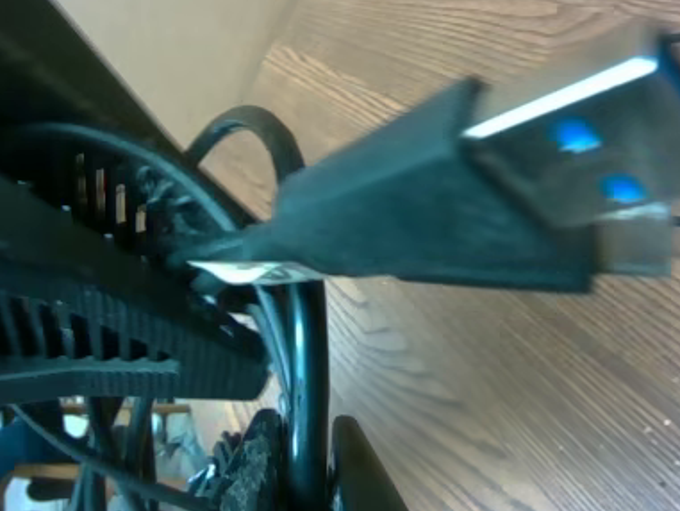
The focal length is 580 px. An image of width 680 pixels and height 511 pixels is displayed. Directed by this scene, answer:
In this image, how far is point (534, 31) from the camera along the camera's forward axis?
1.494ft

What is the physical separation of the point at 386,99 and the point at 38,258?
531 millimetres

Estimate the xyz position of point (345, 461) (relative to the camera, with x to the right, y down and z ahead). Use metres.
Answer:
(0.001, 0.027, 0.076)

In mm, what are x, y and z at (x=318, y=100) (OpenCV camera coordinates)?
(-26, -184, 681)

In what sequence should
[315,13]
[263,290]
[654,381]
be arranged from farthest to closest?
[315,13]
[654,381]
[263,290]

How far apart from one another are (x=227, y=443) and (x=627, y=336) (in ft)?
1.327

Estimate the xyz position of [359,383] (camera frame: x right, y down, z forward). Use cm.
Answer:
(1.6, 10.6, 49.0)

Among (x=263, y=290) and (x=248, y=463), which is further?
(x=263, y=290)

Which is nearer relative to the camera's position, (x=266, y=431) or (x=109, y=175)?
(x=266, y=431)

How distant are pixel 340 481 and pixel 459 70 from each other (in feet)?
1.607

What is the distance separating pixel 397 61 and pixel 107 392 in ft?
1.769

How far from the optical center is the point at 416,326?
0.462 metres

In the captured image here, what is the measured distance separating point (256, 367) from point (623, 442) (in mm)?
296

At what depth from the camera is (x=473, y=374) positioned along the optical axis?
1.338 ft

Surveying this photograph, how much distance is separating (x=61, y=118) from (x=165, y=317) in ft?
0.134

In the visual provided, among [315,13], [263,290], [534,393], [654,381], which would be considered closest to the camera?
[263,290]

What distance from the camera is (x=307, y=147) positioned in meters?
0.668

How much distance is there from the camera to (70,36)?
101 millimetres

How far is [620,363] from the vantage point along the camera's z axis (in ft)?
1.102

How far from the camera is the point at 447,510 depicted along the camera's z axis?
0.394 m

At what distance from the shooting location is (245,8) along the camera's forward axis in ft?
2.636

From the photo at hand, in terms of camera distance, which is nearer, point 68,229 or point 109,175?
point 68,229

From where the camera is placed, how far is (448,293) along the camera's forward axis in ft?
1.460
